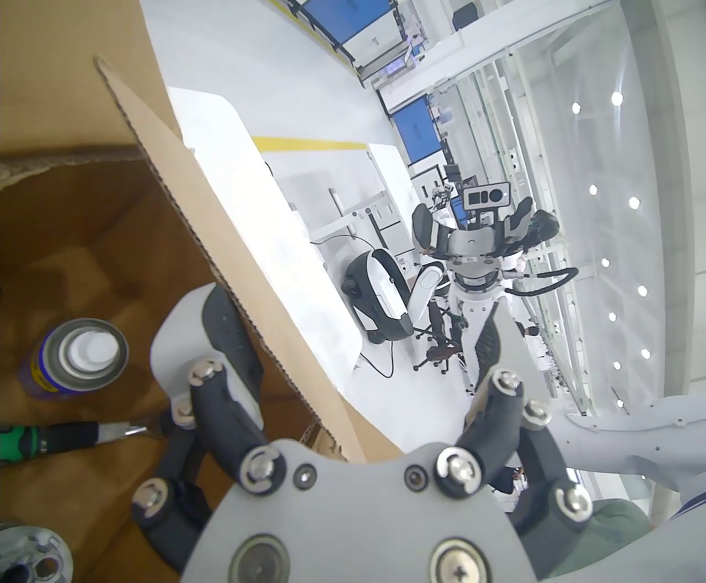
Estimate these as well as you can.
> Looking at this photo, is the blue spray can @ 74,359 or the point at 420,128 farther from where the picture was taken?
The point at 420,128
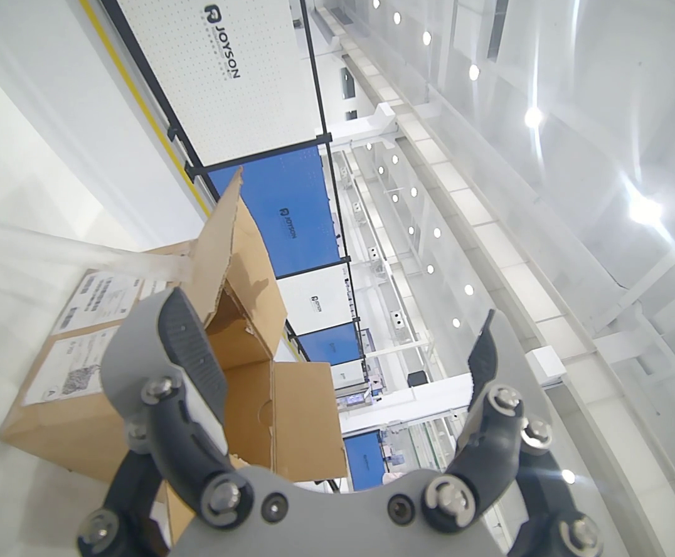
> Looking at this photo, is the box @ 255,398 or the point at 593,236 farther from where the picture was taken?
The point at 593,236
